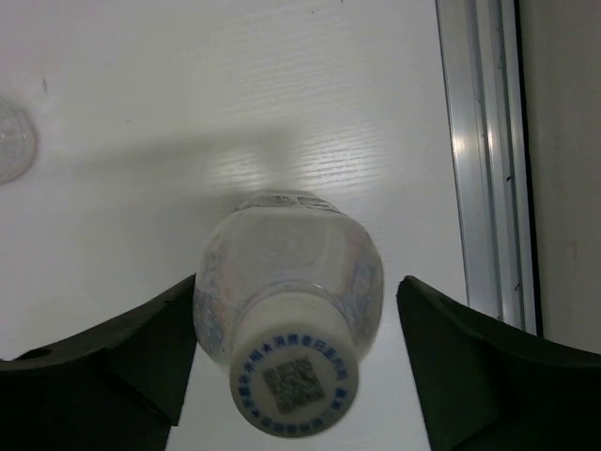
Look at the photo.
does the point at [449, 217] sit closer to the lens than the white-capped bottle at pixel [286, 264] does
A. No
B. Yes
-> A.
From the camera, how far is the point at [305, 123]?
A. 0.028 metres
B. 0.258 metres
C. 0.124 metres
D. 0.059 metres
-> B.
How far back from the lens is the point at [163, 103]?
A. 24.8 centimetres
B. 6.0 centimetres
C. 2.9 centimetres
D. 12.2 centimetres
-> A.
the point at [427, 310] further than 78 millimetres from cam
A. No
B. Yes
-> B.
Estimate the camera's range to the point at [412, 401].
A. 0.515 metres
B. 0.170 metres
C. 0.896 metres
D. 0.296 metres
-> D.
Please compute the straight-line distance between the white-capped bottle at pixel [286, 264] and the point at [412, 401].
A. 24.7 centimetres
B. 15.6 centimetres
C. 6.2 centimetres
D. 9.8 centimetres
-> A.
